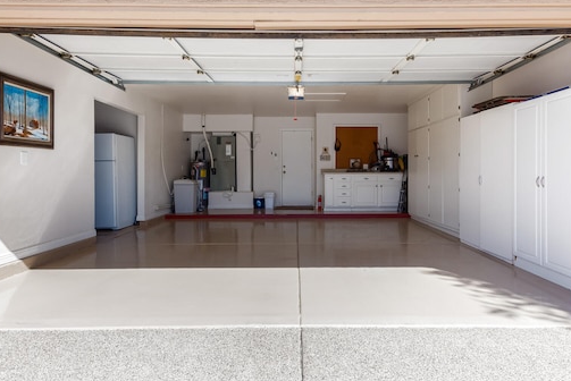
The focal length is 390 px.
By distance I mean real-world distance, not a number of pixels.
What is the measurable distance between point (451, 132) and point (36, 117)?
5.67 meters

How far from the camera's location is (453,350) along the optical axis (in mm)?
2251

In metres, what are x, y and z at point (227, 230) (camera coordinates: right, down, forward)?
(-1.01, 0.70, 6.94)

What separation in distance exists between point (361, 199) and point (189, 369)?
24.0 ft

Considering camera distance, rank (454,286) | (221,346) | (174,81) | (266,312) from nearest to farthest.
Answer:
(221,346) → (266,312) → (454,286) → (174,81)

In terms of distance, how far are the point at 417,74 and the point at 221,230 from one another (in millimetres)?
4078

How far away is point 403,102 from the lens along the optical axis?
8.33 meters

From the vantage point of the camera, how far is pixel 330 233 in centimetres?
662

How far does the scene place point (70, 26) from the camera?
9.39ft

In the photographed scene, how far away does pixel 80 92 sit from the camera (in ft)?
17.1

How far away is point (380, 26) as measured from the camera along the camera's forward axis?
8.82 feet

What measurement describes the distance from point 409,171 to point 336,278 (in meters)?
5.33

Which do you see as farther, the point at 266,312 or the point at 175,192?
the point at 175,192

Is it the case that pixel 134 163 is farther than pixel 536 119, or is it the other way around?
pixel 134 163

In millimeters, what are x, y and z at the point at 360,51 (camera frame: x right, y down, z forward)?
(846, -1568, 4329)

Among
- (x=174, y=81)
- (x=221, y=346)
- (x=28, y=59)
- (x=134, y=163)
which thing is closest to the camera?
(x=221, y=346)

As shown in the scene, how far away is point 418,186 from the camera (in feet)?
25.8

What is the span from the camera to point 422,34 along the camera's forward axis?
3.06 m

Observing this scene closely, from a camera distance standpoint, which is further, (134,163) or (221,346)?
(134,163)

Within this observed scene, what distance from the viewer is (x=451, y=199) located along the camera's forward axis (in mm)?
6226

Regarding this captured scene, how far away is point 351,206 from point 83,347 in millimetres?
7199

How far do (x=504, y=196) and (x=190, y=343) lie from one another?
372 centimetres

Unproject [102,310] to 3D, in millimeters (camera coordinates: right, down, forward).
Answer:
(-1365, 892, 3028)
